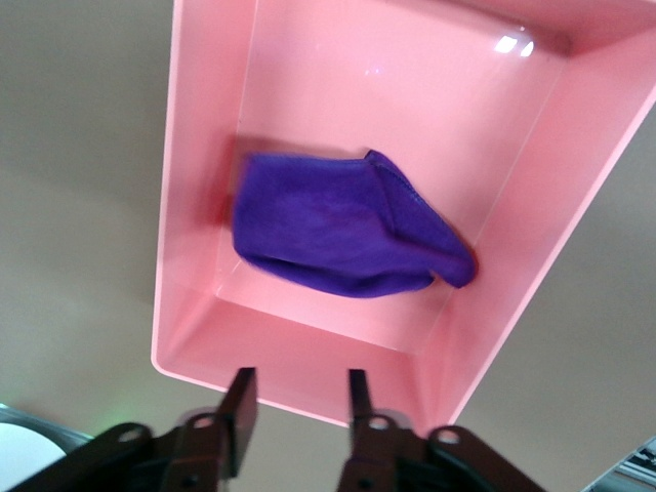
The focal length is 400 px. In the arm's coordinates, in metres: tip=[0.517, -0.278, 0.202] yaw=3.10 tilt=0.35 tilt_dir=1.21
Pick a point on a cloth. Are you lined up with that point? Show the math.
Cloth: pixel (342, 228)
Spot straight below the gripper: (338, 232)
Offset right in the image ~ 0.003 m
Offset up in the image ~ 0.002 m
Image right, in the arm's axes = (cos(yaw), sin(yaw)) = (cos(3.10), sin(3.10)) = (-0.999, 0.042)
Image up, in the arm's axes = (-sin(yaw), cos(yaw)) = (-0.042, -0.999)
Move = offset right * image right + offset up * image up = 0.003 * (-0.999, 0.042) + 0.002 * (-0.042, -0.999) = (-0.003, -0.002) m
New position = tip + move = (0.517, -0.278) + (-0.003, -0.002) = (0.514, -0.280) m
Length of the move = sqrt((-0.003)**2 + (-0.002)**2) = 0.004 m
Lined up (within 0.02 m)? 0.004 < 0.02, so yes
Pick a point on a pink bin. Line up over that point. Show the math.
Pink bin: pixel (506, 105)
Spot straight below the gripper: (338, 232)
Offset right in the image ~ 0.122 m
Offset up in the image ~ 0.093 m
Image right, in the arm's axes = (cos(yaw), sin(yaw)) = (cos(3.10), sin(3.10)) = (-0.999, 0.042)
Image up, in the arm's axes = (-sin(yaw), cos(yaw)) = (-0.042, -0.999)
Move = offset right * image right + offset up * image up = 0.122 * (-0.999, 0.042) + 0.093 * (-0.042, -0.999) = (-0.126, -0.088) m
New position = tip + move = (0.517, -0.278) + (-0.126, -0.088) = (0.391, -0.366) m
Length of the move = sqrt((-0.126)**2 + (-0.088)**2) = 0.154 m
Lined up before moving (within 0.02 m)? 0.154 >= 0.02, so no
